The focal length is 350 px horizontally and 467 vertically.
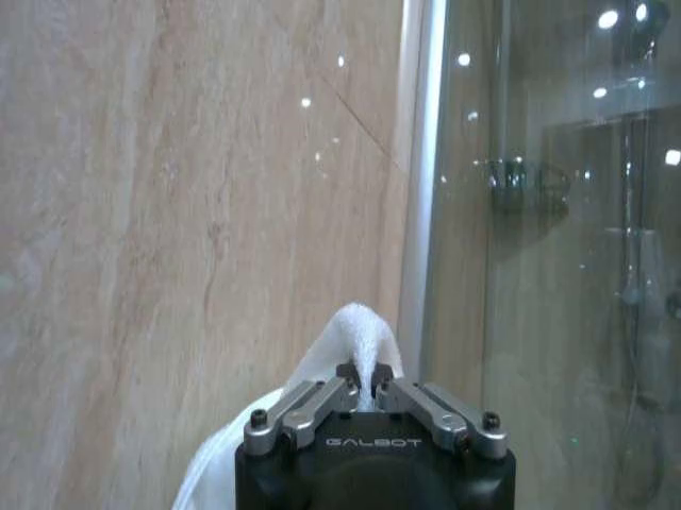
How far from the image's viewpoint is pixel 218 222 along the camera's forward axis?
10.83 inches

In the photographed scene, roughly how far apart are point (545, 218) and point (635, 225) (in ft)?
0.337

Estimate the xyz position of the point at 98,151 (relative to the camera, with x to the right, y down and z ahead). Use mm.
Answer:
(-150, -47, 205)

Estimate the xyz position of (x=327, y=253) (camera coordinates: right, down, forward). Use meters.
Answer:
(-0.024, -0.003, 0.395)

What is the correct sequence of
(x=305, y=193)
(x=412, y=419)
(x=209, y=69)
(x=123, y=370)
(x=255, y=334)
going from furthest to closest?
(x=305, y=193) → (x=255, y=334) → (x=209, y=69) → (x=123, y=370) → (x=412, y=419)

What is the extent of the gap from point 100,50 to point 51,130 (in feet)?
0.155

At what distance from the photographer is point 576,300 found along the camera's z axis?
0.466m

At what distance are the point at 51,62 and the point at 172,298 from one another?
12.2cm

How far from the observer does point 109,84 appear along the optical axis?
0.210 m

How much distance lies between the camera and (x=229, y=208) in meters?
0.284

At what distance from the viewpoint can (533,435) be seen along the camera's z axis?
461mm

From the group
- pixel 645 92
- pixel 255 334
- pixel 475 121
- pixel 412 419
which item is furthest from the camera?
pixel 475 121

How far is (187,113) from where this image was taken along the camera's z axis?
9.93 inches

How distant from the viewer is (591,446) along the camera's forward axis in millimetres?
430

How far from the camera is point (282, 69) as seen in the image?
0.334 m

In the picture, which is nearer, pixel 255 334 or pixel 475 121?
pixel 255 334

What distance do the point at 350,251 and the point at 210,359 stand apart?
0.690ft

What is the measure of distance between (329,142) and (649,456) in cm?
46.1

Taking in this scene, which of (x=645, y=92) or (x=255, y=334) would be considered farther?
(x=645, y=92)

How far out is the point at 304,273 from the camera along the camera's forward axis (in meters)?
0.363

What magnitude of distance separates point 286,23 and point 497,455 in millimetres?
334

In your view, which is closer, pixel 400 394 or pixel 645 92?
pixel 400 394

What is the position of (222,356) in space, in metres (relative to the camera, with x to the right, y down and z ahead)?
(-0.102, 0.061, 0.279)
